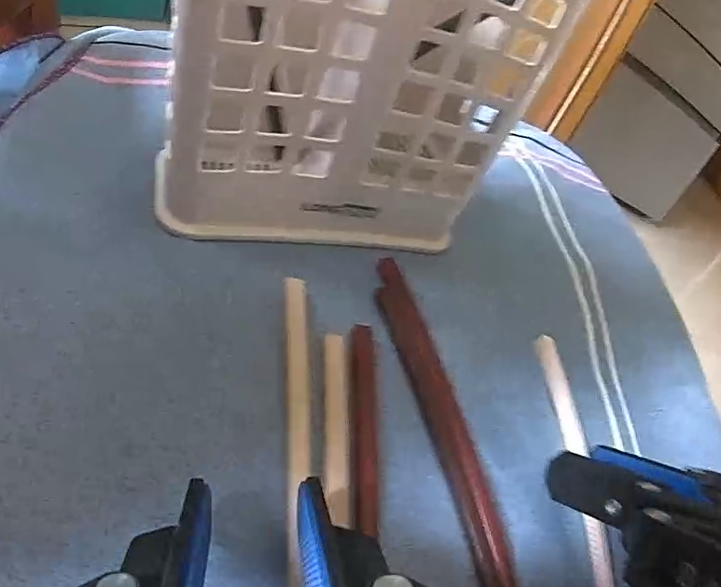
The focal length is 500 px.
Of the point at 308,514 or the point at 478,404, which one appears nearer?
the point at 308,514

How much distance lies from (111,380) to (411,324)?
0.367ft

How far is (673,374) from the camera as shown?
0.787 ft

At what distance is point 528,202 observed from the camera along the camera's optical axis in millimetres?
286

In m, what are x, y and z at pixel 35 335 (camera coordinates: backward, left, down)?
(-0.130, 0.099, 0.010)

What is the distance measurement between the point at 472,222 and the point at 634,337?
0.362ft

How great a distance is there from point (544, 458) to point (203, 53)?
18.5 centimetres

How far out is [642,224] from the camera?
177.1cm

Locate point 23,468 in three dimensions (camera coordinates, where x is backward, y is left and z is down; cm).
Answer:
(-10.4, 8.9, 4.5)

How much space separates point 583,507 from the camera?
0.15 metres

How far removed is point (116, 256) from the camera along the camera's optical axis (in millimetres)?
164

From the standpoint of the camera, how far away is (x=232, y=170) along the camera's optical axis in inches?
6.88

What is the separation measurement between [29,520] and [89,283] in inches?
3.28

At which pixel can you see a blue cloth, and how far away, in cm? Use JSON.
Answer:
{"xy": [45, 351], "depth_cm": 12.8}

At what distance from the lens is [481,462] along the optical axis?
16.6 centimetres

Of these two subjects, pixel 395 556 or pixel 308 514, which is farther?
pixel 395 556

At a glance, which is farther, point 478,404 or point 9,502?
point 478,404

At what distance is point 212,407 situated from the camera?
0.466 ft
